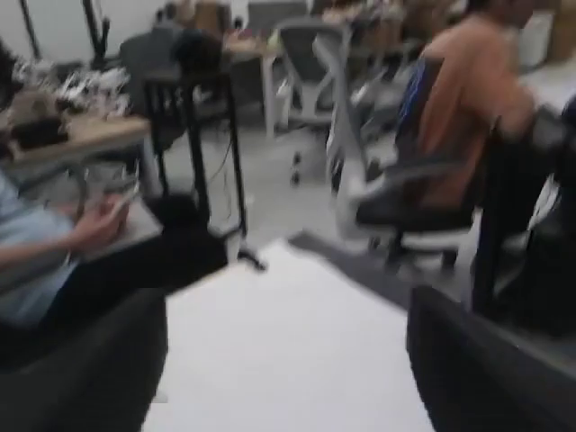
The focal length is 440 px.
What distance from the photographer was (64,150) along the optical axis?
5.172 ft

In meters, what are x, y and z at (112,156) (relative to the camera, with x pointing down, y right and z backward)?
(-0.225, -0.986, -2.483)

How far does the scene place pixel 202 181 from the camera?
2.280 m

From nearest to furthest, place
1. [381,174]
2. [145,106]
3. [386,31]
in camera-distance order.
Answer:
[381,174]
[145,106]
[386,31]

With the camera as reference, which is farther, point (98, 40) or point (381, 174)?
point (98, 40)

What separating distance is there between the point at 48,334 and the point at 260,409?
0.772 meters

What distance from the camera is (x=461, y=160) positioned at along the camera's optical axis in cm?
140.2

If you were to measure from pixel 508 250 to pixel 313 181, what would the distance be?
1.418 metres

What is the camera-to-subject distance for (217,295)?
0.751 metres

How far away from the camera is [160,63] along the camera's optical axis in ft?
9.132

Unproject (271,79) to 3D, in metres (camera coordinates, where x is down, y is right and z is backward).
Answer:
(-0.962, -0.139, -3.641)

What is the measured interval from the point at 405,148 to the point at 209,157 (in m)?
2.053

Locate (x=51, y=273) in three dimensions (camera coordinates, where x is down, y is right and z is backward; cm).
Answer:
(19.9, -61.2, -115.2)

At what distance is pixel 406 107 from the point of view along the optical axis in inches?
64.53

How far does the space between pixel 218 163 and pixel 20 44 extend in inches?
65.47

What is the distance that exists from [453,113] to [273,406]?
1.185 m

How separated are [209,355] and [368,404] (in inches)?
9.08

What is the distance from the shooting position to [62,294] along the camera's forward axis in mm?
1147

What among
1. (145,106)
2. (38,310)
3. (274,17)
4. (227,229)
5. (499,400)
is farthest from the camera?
(274,17)

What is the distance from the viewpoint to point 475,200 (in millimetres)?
1572

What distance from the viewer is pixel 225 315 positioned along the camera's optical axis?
27.73 inches

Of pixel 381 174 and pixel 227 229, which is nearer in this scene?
pixel 381 174

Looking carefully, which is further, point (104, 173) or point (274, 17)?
point (274, 17)
